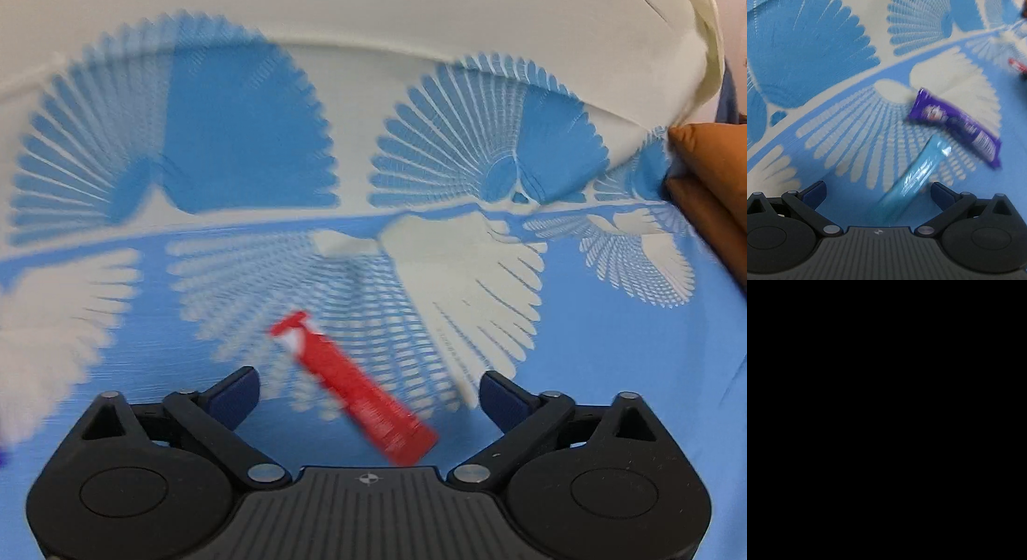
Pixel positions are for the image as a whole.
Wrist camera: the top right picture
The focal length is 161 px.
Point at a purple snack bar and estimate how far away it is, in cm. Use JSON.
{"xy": [955, 127], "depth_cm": 14.2}
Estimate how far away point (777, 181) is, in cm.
14.0
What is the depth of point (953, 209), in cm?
7.4
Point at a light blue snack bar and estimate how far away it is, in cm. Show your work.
Location: (914, 179)
Endpoints: (901, 176), (918, 190)
Size in pixels = √((918 - 901)² + (190 - 176)²) = 22 px
Real size ≈ 2.0 cm
Distance from the camera = focal length · real size / size in pixels = 161 · 2.0 / 22 = 14.6 cm
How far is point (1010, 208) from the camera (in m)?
0.07
